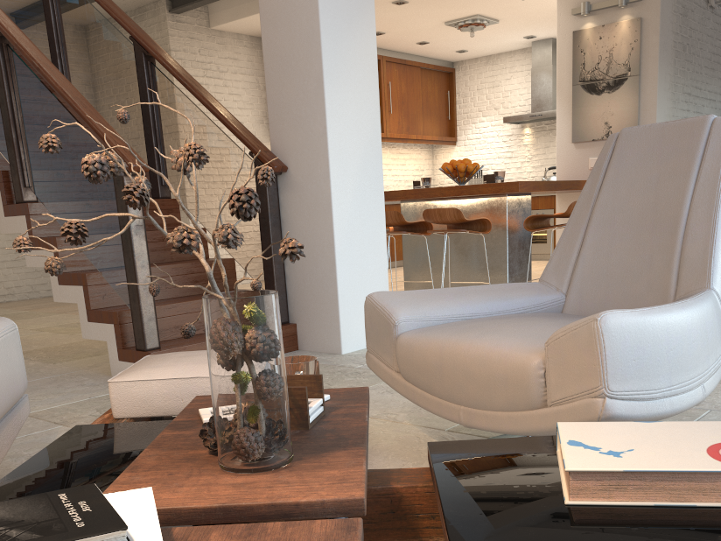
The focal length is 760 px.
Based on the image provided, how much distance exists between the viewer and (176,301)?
4.26 metres

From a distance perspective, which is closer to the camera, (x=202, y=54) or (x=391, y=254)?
(x=202, y=54)

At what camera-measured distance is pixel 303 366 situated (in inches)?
61.6

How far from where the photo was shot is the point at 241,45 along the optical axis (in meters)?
9.36

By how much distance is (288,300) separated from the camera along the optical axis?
4.53 metres

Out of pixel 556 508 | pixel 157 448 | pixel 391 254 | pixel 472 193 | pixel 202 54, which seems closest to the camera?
pixel 556 508

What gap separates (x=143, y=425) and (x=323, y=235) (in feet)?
8.50

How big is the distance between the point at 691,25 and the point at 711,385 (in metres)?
6.77

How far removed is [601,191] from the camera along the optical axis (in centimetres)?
257

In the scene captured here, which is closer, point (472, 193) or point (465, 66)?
point (472, 193)

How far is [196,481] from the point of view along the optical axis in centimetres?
115

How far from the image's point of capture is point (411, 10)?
867 centimetres

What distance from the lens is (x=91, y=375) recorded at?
4.08 meters

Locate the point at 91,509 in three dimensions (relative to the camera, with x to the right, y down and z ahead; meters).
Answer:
(-0.31, 0.27, 0.86)

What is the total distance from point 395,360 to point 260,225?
7.57ft

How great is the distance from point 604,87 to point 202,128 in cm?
430

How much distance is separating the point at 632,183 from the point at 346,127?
2.11 meters

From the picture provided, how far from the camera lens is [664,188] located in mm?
2370

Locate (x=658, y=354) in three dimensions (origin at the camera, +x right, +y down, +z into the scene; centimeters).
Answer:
(68, 19, 173)

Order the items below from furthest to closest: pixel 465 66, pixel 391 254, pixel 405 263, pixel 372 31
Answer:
pixel 465 66, pixel 391 254, pixel 405 263, pixel 372 31

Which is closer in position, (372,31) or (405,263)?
(372,31)

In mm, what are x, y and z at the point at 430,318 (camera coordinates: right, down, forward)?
(218, 149, 2399)

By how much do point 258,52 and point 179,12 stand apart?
1.15m
